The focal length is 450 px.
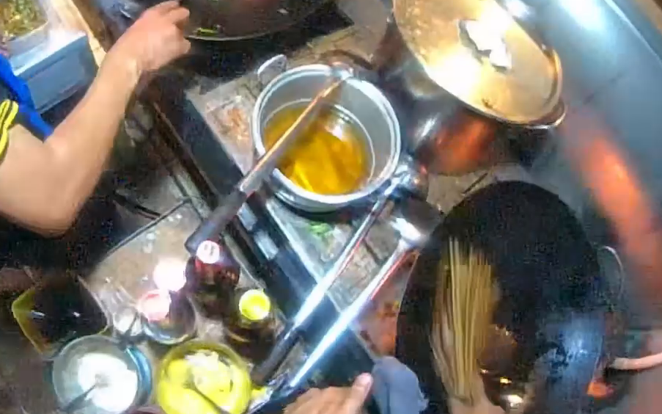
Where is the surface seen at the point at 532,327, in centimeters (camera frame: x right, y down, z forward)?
(38.2, 22.2, 76.4)

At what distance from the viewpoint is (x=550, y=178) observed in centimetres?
84.2

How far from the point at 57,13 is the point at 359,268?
2.470 feet

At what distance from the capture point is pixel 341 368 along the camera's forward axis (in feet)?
2.23

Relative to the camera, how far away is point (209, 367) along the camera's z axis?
66.6cm

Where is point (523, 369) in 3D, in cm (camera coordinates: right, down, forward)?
(36.2, 29.5, 73.7)

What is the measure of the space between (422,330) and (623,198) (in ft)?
1.71

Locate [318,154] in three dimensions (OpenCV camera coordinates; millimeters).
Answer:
(-21, -91, 779)

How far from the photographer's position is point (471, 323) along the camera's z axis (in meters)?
0.71

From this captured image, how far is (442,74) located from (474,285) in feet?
1.13

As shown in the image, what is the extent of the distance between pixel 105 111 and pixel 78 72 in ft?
1.55

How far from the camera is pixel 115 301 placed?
64.5 centimetres

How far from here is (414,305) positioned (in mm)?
723

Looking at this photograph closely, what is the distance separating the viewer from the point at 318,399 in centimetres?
48.8

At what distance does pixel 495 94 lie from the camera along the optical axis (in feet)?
2.17

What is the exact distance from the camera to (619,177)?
2.656 feet
